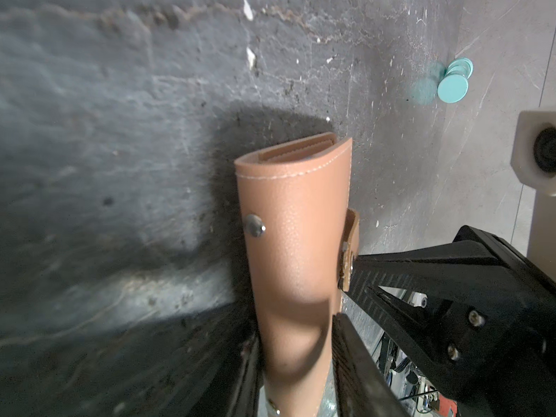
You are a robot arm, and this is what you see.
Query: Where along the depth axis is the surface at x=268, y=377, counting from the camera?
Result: roughly 9.2 cm
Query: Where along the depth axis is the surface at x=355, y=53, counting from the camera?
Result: roughly 13.0 cm
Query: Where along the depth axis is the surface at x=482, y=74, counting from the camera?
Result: roughly 52.5 cm
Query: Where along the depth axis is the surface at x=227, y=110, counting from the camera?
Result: roughly 7.4 cm
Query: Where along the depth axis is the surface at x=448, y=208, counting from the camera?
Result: roughly 59.9 cm
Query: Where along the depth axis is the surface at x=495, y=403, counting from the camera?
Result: roughly 10.2 cm
